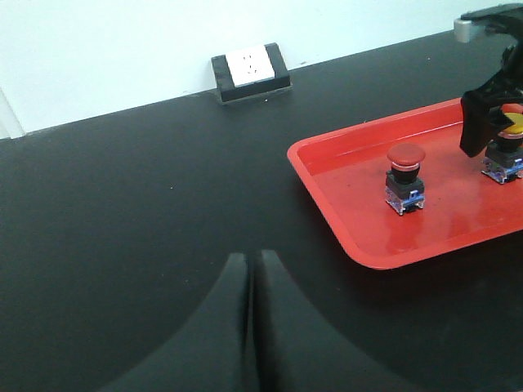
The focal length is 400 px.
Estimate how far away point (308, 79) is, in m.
0.846
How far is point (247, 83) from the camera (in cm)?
81.1
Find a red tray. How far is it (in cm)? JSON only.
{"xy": [341, 165], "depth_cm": 56.6}
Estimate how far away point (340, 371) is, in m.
0.063
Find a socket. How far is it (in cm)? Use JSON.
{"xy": [251, 71], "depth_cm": 82.4}
